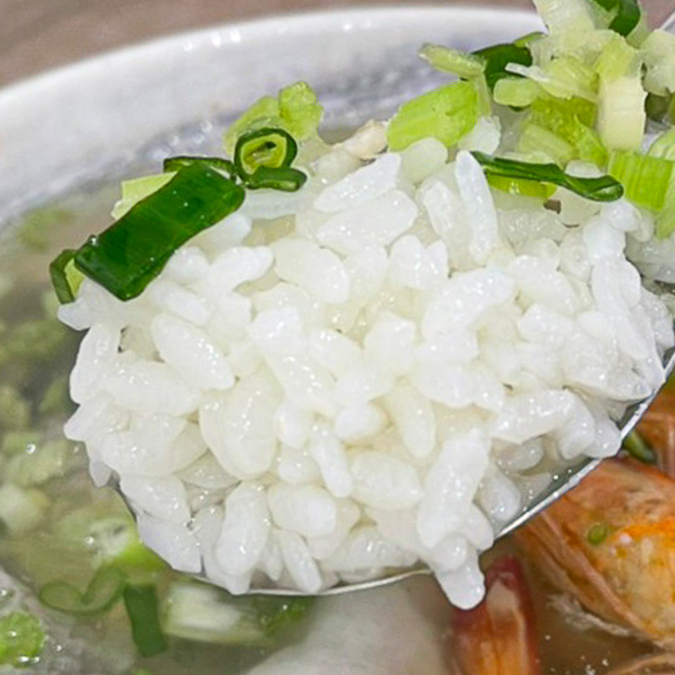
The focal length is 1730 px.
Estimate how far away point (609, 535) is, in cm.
19.8
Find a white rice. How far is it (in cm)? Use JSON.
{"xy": [371, 367], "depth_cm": 16.5}
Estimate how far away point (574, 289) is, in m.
0.172
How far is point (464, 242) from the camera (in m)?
0.172
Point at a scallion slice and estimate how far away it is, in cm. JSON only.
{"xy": [157, 230], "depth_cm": 16.7}
